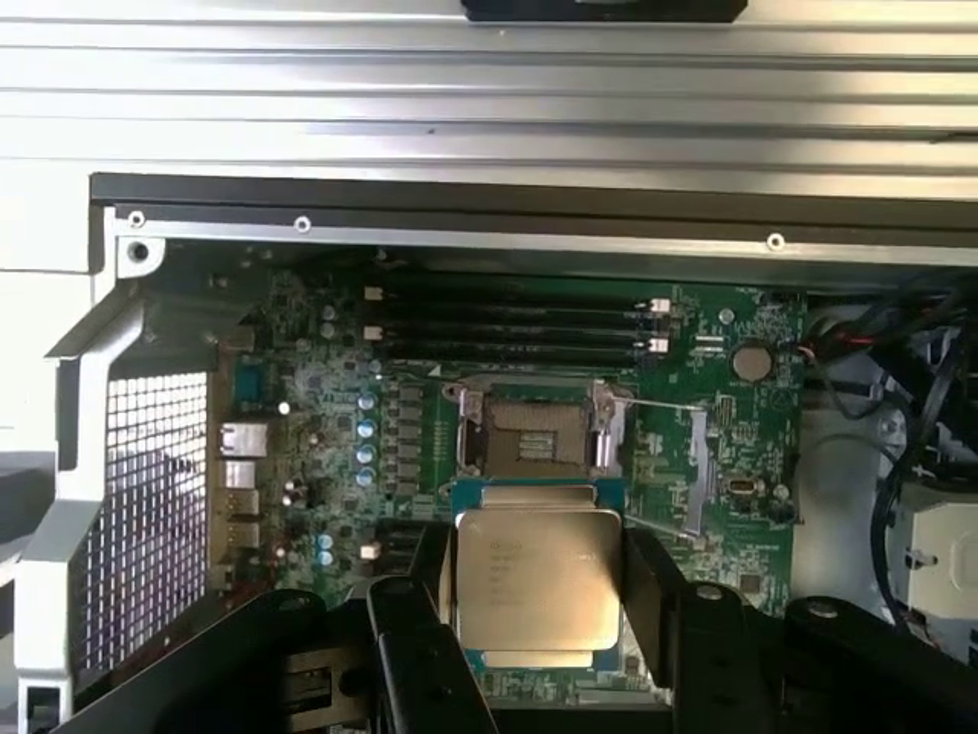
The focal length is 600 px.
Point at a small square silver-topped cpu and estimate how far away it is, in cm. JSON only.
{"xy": [538, 572], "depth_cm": 14.2}
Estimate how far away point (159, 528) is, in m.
0.248
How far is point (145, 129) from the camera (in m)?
0.177
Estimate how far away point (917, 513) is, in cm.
24.9
